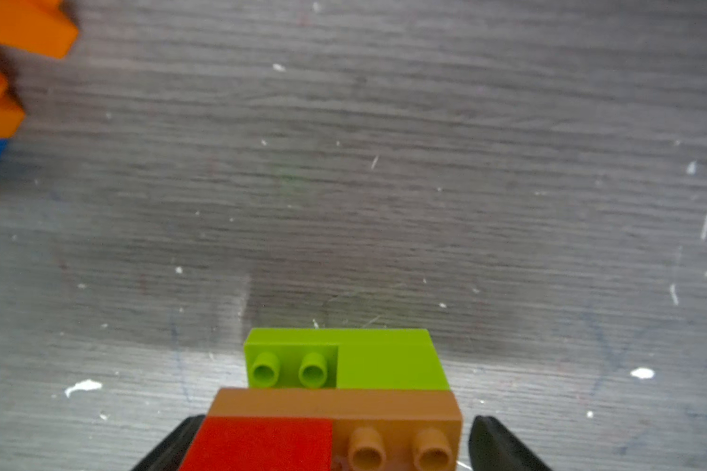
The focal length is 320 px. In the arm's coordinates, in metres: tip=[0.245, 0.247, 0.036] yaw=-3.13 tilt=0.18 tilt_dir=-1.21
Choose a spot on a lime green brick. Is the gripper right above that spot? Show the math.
Lime green brick: at (339, 357)
Going straight down, the gripper lands at: (356, 378)
Offset right in the image ~ -0.005 m
Offset up in the image ~ 0.022 m
Image right, in the arm's axes = (cos(yaw), sin(yaw)) = (cos(-3.13), sin(-3.13)) = (-1.000, -0.012)
Image up, in the arm's axes = (-sin(yaw), cos(yaw)) = (0.012, -1.000)
Move = offset right * image right + offset up * image up = -0.005 * (-1.000, -0.012) + 0.022 * (0.012, -1.000) = (0.005, -0.022) m
Goal = tip + move = (0.245, 0.247) + (0.005, -0.022) = (0.250, 0.225) m
Length of the move = sqrt(0.005**2 + (-0.022)**2) = 0.023 m
Lined up (within 0.02 m)? 0.023 >= 0.02, so no
